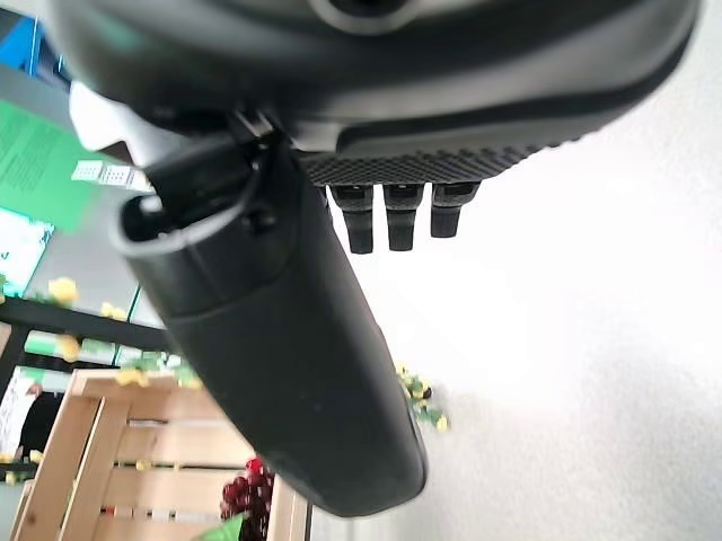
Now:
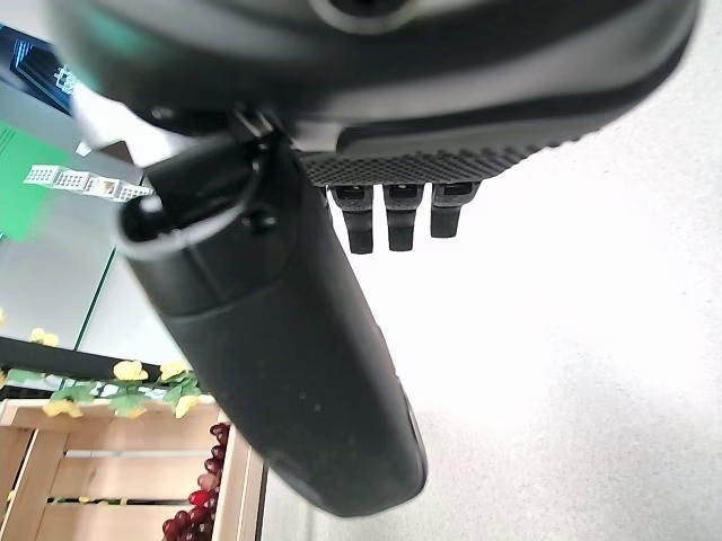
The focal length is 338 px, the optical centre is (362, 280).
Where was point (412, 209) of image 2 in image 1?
on the gripper
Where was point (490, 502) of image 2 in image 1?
[540, 483]
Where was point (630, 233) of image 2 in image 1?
[698, 203]
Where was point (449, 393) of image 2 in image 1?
[495, 374]
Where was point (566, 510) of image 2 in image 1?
[625, 492]
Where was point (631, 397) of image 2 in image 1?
[699, 376]
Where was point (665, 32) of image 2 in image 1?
on the gripper
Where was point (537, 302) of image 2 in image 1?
[592, 279]
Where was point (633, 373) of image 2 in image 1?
[701, 351]
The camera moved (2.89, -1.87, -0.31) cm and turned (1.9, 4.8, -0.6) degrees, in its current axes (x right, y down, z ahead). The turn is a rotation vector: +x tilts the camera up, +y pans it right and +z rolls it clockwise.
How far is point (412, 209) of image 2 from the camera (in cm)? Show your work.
Same point in image 1: it moves with the camera, so can't triangulate
Depth by eye ≈ 14.4 cm
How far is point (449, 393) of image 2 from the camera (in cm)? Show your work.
Same point in image 1: (495, 374)
Lens distortion: small
With the camera's turn undone = (495, 374) rotated by (-1.9, -4.8, 0.6) degrees = (463, 385)
Shift in x = 463 − 449 = 14 px
Pixels from centre = 463 − 362 = 101 px
Depth = (focal length × move right − pixels from centre × move ahead) ÷ shift = (338 × 2.89 − 101 × (-0.31)) ÷ 14 = (976.82 − (-31.31)) ÷ 14 = 1008.13 ÷ 14 = 72.0 cm
